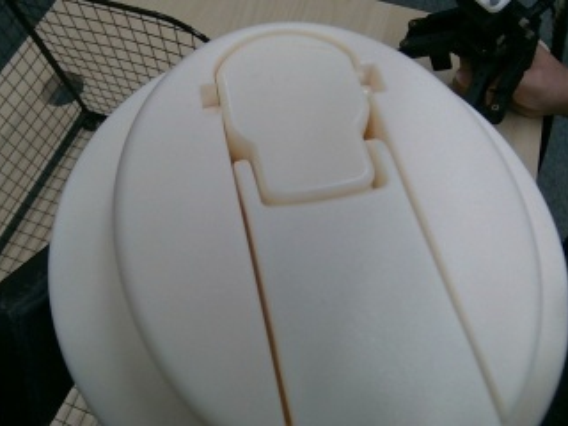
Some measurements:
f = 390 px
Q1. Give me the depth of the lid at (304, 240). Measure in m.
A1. 0.060

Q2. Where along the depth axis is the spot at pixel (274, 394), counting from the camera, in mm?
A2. 52

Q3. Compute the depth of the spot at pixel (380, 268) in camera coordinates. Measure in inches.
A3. 2.3

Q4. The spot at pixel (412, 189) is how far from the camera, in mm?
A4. 66

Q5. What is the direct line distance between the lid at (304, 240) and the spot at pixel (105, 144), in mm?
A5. 49

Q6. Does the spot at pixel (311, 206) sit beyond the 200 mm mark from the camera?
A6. No

